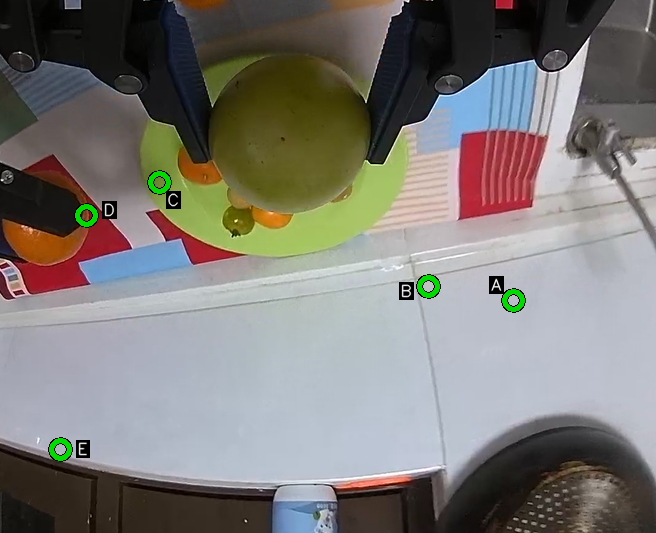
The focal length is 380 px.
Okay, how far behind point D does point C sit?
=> 6.4 in
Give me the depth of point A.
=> 13.3 in
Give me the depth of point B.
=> 14.4 in
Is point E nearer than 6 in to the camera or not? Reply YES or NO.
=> NO
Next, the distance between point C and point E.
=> 13.5 in
